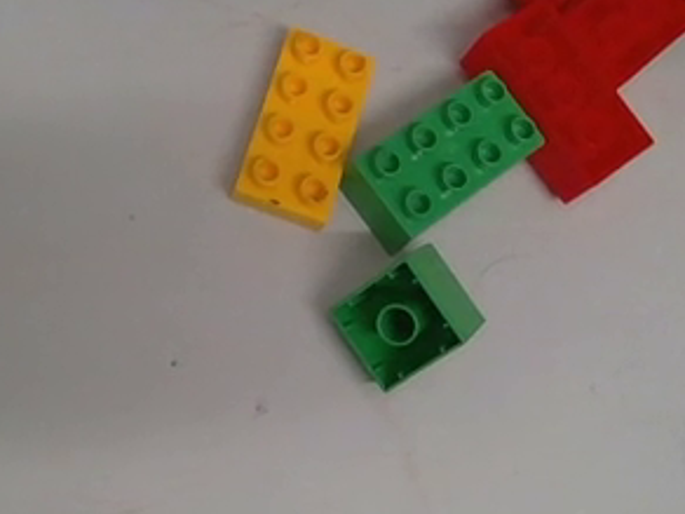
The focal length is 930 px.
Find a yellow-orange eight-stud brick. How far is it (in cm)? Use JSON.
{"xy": [306, 123], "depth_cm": 30.1}
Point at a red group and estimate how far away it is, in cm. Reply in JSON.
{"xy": [580, 43], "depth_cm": 31.8}
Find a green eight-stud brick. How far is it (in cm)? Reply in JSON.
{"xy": [444, 160], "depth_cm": 30.0}
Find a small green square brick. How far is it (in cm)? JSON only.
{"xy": [404, 315], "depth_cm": 28.8}
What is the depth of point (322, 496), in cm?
28.5
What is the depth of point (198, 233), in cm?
29.5
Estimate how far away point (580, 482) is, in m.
0.305
